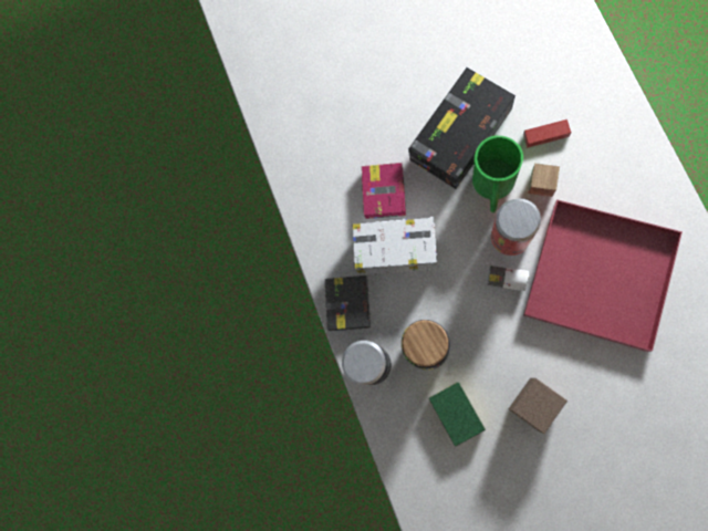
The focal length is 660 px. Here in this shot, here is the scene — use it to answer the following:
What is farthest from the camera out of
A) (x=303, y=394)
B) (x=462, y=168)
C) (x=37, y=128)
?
(x=37, y=128)

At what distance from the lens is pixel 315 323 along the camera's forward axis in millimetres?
2084

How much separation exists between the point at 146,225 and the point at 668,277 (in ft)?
5.515

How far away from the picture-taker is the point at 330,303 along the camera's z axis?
1.104 m

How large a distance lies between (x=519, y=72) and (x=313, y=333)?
3.776 feet

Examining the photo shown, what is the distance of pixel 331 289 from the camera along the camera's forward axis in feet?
3.636

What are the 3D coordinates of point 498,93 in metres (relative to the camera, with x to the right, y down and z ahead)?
(0.239, -0.285, 1.095)

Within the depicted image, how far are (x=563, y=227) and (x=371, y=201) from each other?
323mm

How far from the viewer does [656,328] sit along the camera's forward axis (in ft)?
3.386

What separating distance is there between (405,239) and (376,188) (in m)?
0.119

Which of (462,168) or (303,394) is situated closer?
(462,168)

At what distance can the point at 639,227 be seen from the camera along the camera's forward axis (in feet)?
3.550

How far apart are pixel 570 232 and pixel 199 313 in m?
1.368

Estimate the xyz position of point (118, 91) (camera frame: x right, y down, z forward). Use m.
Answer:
(-0.825, -0.612, 2.323)

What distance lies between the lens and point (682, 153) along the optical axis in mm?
2025

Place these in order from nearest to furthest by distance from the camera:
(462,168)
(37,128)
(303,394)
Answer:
1. (462,168)
2. (303,394)
3. (37,128)

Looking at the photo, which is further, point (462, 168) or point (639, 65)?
point (639, 65)

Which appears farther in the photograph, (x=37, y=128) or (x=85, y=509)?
(x=37, y=128)

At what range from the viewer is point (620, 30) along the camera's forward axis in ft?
6.951

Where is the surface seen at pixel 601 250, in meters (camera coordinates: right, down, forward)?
(0.405, -0.024, 1.084)

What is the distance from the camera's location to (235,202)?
7.189 feet

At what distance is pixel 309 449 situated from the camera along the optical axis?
6.621ft

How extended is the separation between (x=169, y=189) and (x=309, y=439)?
3.111 ft
